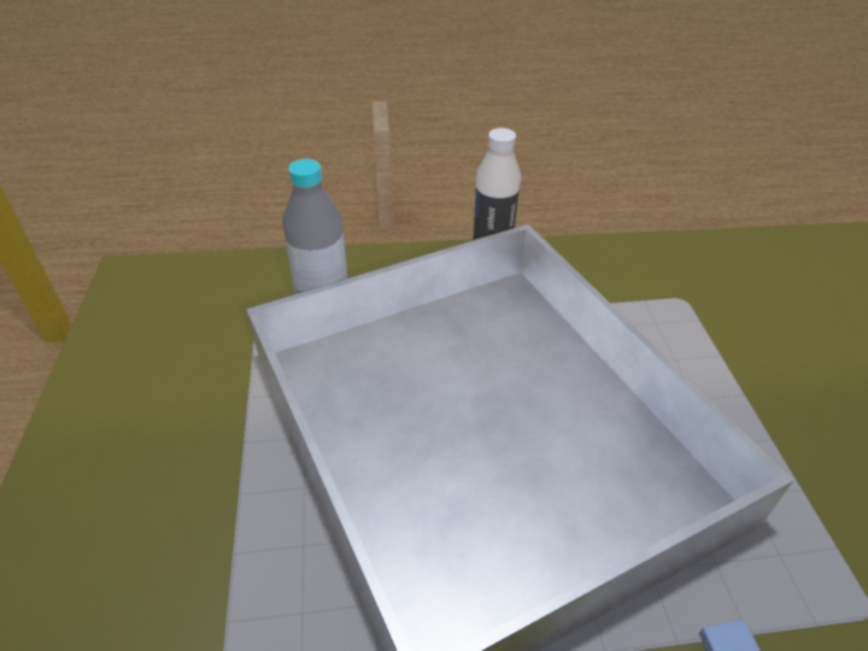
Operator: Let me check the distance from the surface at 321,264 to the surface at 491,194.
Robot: 0.225 meters
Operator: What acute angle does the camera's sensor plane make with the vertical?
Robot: 44 degrees
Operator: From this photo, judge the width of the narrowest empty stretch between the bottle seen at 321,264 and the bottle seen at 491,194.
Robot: 0.181 meters
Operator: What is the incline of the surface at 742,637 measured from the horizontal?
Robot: 0 degrees
